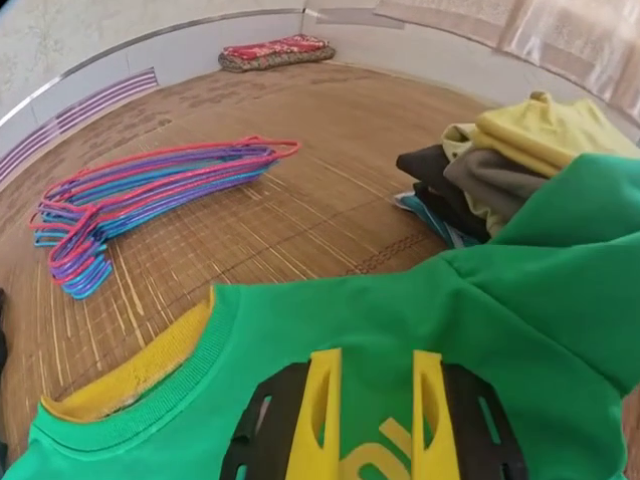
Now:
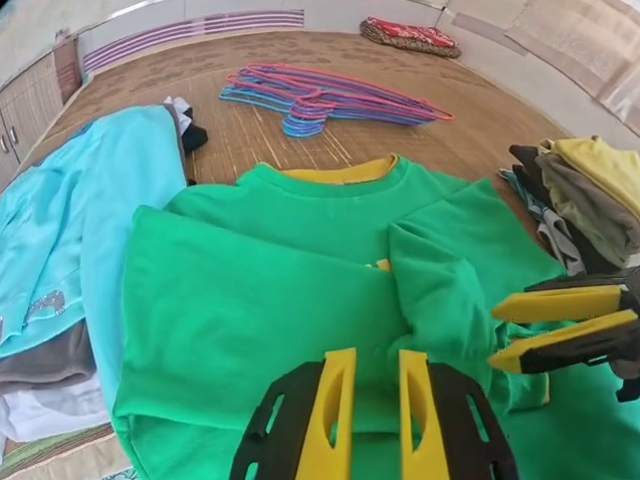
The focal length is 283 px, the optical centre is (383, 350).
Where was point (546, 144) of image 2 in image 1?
[456, 134]
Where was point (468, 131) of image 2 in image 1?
[344, 147]
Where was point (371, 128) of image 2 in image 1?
[185, 219]
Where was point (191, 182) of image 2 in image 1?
[0, 448]
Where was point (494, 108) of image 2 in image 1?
[381, 100]
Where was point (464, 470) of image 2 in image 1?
on the gripper
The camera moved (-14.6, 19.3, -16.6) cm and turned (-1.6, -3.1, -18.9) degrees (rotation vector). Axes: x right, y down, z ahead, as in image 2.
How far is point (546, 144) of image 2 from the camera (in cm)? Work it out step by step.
Same point in image 1: (456, 134)
Lens distortion: too large to triangulate
Estimated depth ≈ 40.0 cm
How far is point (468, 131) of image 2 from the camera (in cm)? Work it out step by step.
Same point in image 1: (344, 147)
Lens distortion: too large to triangulate
Estimated depth ≈ 59.0 cm
